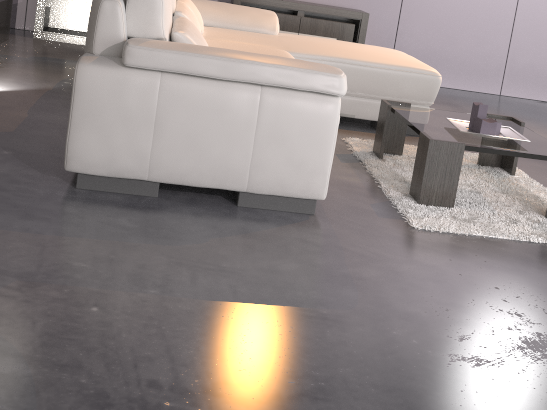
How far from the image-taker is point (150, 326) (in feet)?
7.10

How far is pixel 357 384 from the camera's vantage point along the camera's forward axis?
2.03 metres

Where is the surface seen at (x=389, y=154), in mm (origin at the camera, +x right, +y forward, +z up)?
(577, 4389, 250)

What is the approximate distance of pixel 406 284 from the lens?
8.82 ft

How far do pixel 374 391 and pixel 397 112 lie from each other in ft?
7.43

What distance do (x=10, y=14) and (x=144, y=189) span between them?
372 cm

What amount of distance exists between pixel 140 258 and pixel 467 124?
1.92 meters

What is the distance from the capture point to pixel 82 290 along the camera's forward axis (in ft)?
7.58

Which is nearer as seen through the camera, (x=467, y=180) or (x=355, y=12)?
(x=467, y=180)

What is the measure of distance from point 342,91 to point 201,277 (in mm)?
944

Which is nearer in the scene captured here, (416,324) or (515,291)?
(416,324)

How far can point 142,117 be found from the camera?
9.99 ft

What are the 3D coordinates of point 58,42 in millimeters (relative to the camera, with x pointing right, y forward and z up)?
(-1614, 6624, 1218)

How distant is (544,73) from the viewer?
7513mm

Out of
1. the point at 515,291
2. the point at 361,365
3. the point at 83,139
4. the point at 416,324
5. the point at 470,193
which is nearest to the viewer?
the point at 361,365

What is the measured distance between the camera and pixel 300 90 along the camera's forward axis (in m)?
3.11

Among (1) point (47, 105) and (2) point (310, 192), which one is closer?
(2) point (310, 192)

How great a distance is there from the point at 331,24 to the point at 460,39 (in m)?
1.27

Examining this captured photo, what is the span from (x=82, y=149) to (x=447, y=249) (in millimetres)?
1301

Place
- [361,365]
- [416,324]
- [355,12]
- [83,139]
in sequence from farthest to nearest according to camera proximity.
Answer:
[355,12]
[83,139]
[416,324]
[361,365]

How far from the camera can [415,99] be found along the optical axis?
4997 mm

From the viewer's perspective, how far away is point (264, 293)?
2.46 meters

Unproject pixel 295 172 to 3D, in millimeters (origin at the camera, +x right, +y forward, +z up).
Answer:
(78, 3157, 116)
